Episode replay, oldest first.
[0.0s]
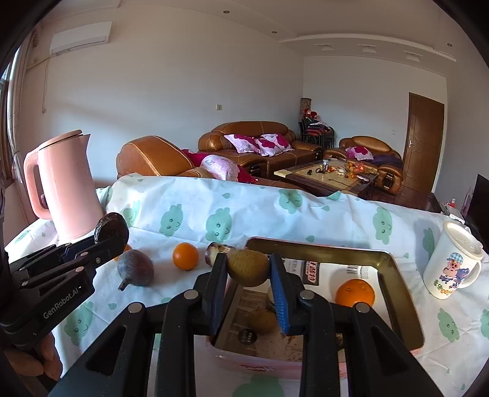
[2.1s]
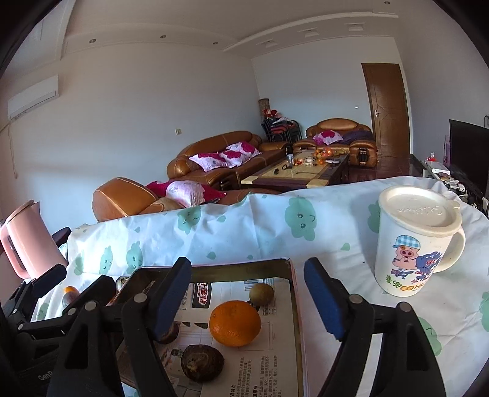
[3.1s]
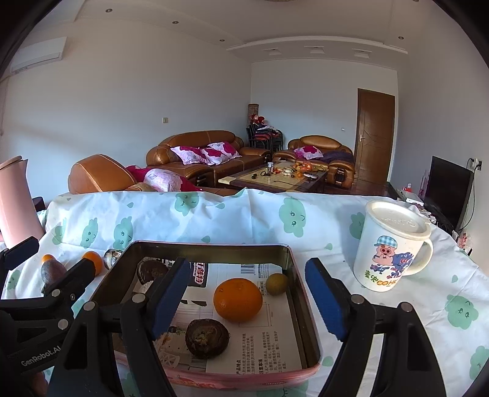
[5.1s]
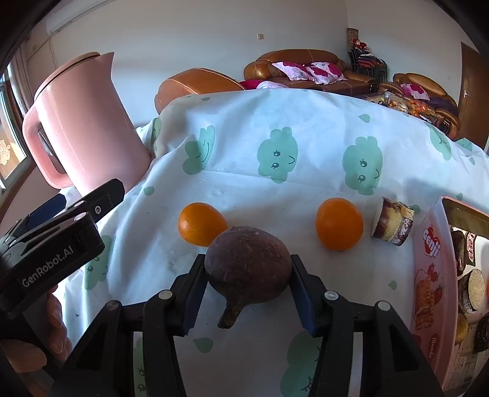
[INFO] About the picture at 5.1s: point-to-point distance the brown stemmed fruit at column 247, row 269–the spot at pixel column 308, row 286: 3.1 centimeters
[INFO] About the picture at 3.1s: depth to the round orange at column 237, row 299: 15.8 centimeters
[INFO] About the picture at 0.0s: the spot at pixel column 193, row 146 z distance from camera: 255.6 centimeters
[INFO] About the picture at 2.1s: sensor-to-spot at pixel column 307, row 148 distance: 317.8 centimeters
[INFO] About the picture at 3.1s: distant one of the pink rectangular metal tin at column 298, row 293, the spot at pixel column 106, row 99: the spot at pixel column 106, row 99
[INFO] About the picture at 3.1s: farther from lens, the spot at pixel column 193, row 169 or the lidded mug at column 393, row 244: the spot at pixel column 193, row 169
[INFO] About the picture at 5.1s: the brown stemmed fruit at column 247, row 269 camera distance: 8.7 centimeters
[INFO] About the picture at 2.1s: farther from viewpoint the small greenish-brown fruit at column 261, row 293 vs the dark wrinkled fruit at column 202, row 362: the small greenish-brown fruit
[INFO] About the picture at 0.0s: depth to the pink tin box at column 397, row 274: 16.4 centimeters
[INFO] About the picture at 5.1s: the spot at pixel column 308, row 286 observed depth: 8.1 centimeters
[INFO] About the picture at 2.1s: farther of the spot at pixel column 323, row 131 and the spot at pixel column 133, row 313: the spot at pixel column 323, row 131
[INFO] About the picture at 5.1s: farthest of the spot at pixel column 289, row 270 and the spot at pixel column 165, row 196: the spot at pixel column 165, row 196
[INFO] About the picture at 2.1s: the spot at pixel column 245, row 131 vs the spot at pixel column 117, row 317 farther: the spot at pixel column 245, row 131
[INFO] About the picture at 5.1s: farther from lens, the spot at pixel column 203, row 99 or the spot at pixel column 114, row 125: the spot at pixel column 203, row 99
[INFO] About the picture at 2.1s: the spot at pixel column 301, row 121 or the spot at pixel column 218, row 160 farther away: the spot at pixel column 301, row 121
